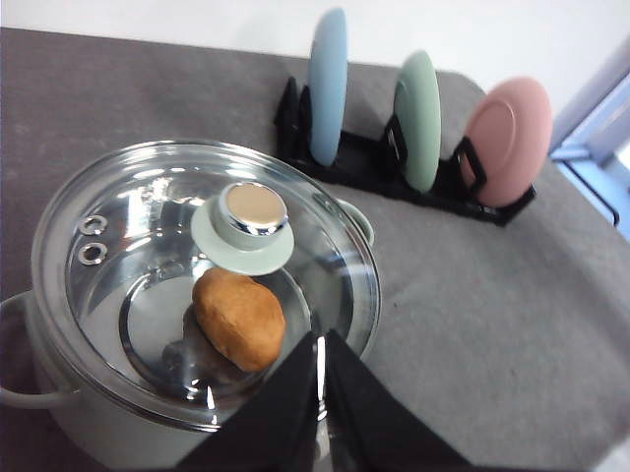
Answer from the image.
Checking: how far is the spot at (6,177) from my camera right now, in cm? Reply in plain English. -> Along the camera's viewing axis, the spot at (6,177) is 46.0 centimeters out.
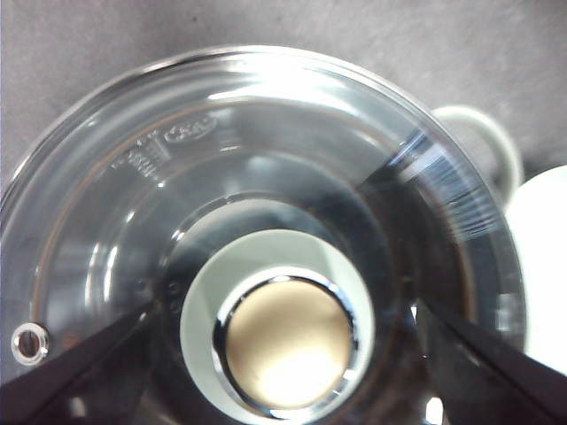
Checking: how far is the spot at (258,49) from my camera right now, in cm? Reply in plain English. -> Along the camera's viewing axis, the spot at (258,49) is 18.1 centimeters out.
